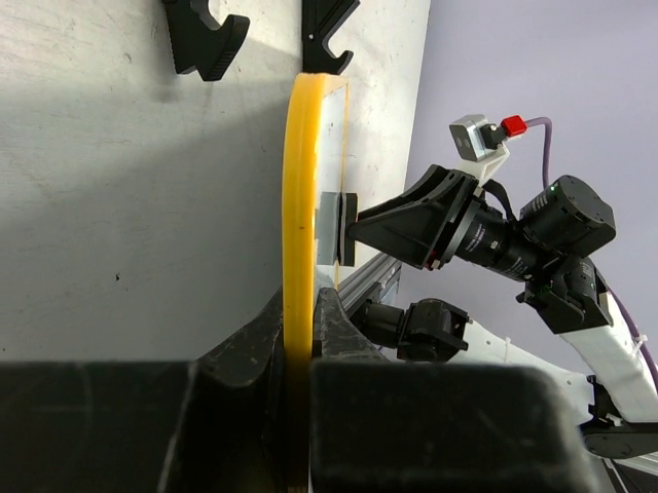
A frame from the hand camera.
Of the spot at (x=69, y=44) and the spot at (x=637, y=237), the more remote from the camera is the spot at (x=637, y=237).
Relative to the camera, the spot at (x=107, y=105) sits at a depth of 0.163 m.
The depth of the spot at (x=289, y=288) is 0.088 m.
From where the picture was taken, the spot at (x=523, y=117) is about 0.735 m away.
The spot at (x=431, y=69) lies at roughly 0.771 m from the camera.
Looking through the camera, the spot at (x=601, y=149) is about 0.703 m away.
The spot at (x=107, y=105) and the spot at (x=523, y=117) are 0.757 m apart.
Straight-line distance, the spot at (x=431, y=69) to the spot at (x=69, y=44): 0.748 m.
